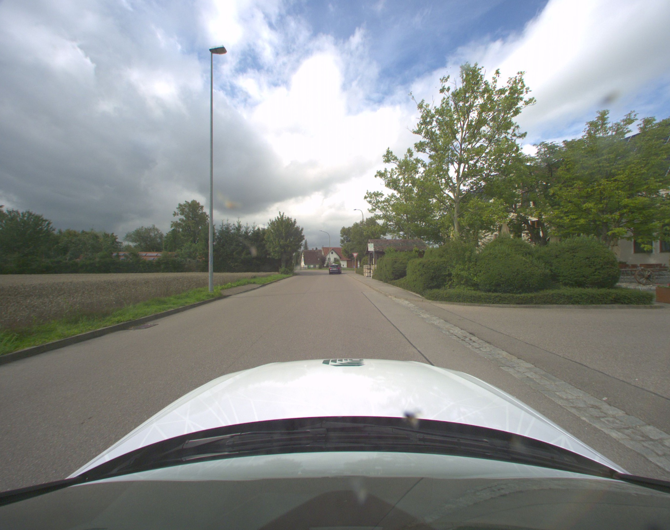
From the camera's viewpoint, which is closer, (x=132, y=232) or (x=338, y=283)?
(x=338, y=283)

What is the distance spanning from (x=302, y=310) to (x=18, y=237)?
177 feet

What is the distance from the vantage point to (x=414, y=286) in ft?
37.2

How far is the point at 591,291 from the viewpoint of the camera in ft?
26.3

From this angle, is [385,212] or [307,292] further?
[385,212]

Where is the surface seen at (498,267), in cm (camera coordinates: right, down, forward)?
(532, 14, 841)

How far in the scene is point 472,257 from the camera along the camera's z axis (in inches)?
359

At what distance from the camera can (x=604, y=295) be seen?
7.95 metres

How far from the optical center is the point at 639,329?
17.4 ft

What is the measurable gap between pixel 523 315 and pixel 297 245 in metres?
34.2

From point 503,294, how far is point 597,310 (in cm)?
247

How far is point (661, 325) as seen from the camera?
5.59 metres

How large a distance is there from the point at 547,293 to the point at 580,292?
0.96 metres

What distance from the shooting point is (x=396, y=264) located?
15.2 metres

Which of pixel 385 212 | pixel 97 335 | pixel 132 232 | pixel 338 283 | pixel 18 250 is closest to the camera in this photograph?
pixel 97 335

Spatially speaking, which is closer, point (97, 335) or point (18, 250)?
point (97, 335)

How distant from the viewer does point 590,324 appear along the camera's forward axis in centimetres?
580

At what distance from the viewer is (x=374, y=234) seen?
32.9 meters

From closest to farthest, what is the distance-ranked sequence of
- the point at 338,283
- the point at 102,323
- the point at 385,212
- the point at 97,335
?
the point at 97,335 → the point at 102,323 → the point at 338,283 → the point at 385,212

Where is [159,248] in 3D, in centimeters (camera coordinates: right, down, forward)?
(-5107, -431, 7106)

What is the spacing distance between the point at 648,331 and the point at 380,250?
18.4m

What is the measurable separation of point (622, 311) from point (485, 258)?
12.2 feet

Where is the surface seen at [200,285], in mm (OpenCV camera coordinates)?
(-7835, 1221, 14144)
